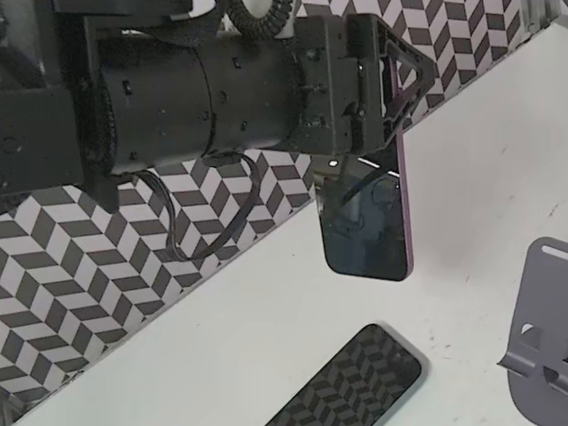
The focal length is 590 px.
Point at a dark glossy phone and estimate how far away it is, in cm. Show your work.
Pixel: (364, 225)
Endpoints: (319, 220), (406, 210)
Size in pixels = √((406 − 319)² + (220 − 210)²) = 88 px
Physical size ≈ 6.1 cm
Distance = focal length × physical size ÷ size in pixels = 590 × 6.1 ÷ 88 = 40.9 cm
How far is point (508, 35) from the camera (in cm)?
73.3
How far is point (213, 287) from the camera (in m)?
0.600
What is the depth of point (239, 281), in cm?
59.2
